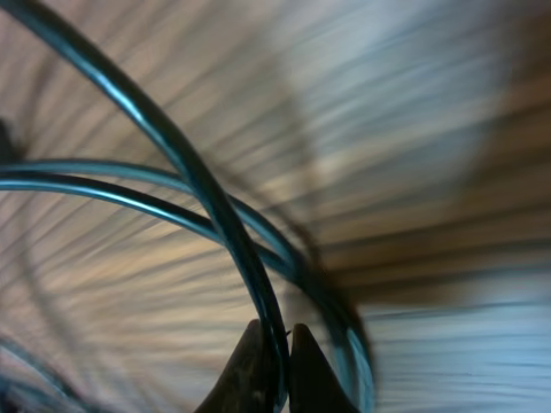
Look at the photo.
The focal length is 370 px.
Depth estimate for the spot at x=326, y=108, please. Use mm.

81 mm

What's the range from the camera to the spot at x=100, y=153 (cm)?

12.0 cm

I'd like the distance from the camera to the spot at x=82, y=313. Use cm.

17.0 cm

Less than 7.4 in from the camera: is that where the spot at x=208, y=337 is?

Yes

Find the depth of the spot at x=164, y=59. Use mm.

96 mm

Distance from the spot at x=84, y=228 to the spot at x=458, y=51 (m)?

0.135 m

